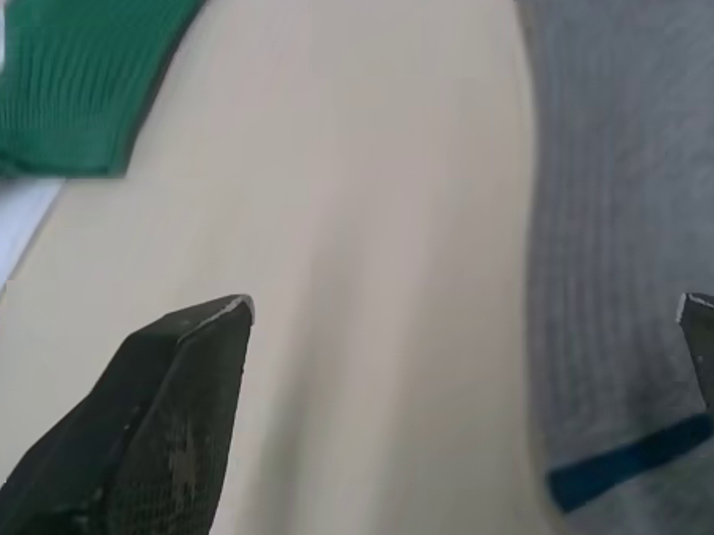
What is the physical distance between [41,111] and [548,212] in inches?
6.52

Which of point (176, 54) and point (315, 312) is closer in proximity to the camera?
point (315, 312)

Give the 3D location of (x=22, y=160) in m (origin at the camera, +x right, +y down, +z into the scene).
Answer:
(-0.105, -0.034, 0.205)

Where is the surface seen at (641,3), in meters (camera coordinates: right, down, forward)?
(0.081, -0.075, 0.168)

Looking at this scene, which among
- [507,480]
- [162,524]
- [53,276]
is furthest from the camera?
[53,276]

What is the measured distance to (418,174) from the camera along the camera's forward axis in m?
0.172

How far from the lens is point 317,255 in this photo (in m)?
0.173

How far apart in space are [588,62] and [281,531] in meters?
0.144

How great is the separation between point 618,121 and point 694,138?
0.77 inches

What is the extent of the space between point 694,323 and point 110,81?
195 millimetres

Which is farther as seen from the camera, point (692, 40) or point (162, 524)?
point (692, 40)

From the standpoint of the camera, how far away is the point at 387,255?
0.541ft

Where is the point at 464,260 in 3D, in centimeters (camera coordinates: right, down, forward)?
(2.7, -0.2, 15.6)

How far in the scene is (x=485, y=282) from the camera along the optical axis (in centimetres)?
15.1

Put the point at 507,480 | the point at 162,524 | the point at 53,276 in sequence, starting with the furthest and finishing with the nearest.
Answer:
the point at 53,276 > the point at 507,480 > the point at 162,524

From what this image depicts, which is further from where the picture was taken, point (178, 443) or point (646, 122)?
point (646, 122)

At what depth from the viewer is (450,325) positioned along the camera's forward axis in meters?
0.151

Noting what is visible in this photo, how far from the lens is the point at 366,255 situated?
16.7 centimetres

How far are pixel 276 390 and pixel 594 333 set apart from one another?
0.078 meters

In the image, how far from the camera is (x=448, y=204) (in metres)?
0.164

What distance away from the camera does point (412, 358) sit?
15.1 centimetres

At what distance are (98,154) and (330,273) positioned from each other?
0.094 m

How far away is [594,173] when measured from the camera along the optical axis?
6.03 inches
